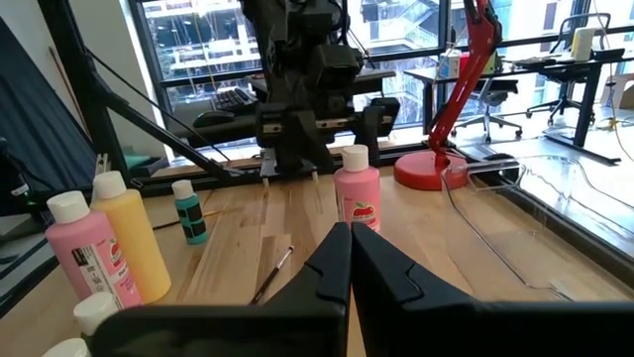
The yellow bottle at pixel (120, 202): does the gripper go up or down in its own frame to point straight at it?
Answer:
down
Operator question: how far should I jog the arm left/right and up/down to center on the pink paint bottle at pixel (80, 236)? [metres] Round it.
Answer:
left: 0.24 m; down: 0.10 m
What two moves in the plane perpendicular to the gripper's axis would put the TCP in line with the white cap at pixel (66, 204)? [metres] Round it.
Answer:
left: 0.25 m; down: 0.07 m
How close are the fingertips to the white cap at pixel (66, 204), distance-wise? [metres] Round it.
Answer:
0.31 m
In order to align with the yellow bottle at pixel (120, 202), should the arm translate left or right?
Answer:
left
